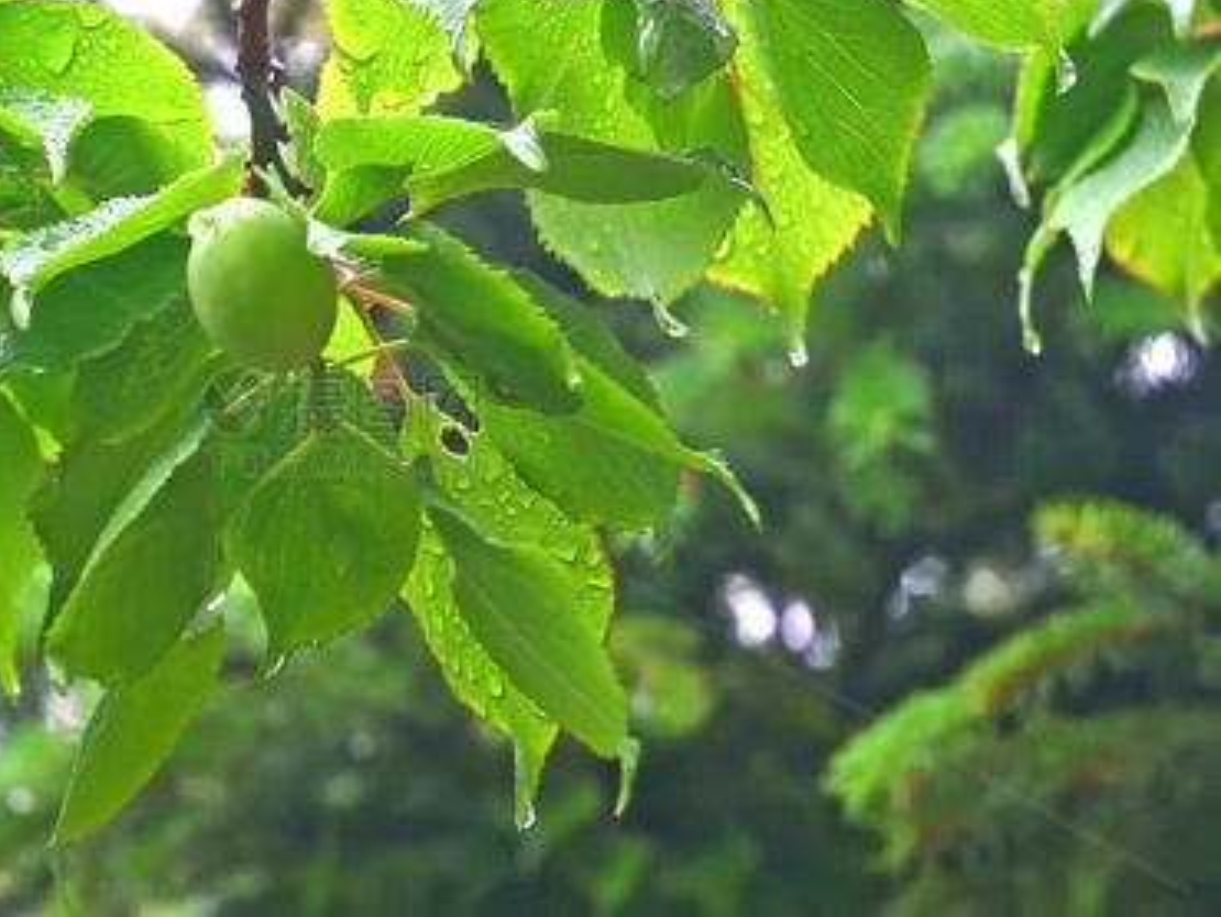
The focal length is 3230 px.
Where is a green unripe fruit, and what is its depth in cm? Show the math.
Position in the image: (259, 285)
Edge pixels: (216, 206), (305, 364)
Apparent size = √((305 - 216)² + (364 - 206)²) = 181 px
Real size ≈ 3.2 cm
Depth = focal length × real size / apparent size = 3230 × 3.2 / 181 = 57.1 cm
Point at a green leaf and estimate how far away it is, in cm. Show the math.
Position in the image: (440, 601)
Edge pixels: (476, 437), (529, 819)
Apparent size = √((529 - 476)² + (819 - 437)²) = 386 px
Real size ≈ 7.9 cm
Depth = focal length × real size / apparent size = 3230 × 7.9 / 386 = 66.1 cm
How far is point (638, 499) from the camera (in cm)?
63.0
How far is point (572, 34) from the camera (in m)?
0.696
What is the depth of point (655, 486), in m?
0.631
